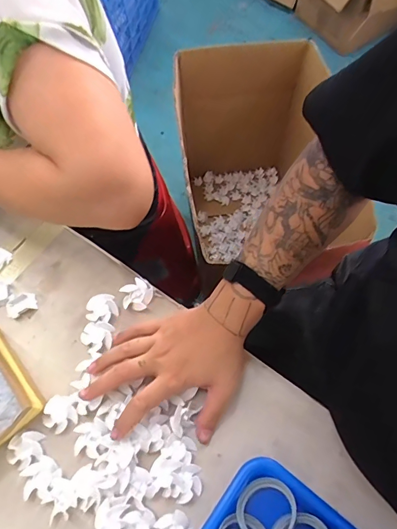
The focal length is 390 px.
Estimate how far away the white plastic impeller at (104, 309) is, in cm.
49.2
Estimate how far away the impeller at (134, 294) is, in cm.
49.8
